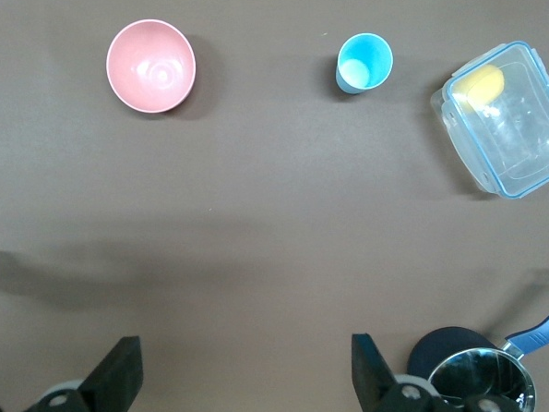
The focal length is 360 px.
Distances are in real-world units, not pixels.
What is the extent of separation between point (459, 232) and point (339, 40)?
38.0 cm

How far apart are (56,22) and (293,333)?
65.8cm

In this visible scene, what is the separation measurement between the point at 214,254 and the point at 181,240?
0.204 feet

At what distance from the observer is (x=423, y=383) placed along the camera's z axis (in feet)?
1.837

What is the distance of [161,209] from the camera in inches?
24.04

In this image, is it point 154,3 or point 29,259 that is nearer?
point 154,3

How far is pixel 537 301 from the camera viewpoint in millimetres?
621

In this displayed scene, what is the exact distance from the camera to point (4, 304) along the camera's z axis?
63.2cm

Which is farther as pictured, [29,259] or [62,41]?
[29,259]

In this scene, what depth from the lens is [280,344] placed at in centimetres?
63.4

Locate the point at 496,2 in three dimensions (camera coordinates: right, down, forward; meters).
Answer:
(0.356, -0.326, 0.572)

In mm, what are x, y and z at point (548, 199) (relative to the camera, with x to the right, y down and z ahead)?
(464, -10, 602)

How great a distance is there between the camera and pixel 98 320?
63.3 cm

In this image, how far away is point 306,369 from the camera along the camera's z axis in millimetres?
639

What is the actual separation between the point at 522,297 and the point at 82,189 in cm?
78.8

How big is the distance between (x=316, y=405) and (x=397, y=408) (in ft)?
2.072

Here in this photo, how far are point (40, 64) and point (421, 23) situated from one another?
0.630 metres

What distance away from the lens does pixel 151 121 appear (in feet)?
1.955

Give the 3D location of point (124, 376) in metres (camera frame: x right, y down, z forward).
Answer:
(-0.056, 0.063, 0.130)

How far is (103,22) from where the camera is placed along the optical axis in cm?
58.0
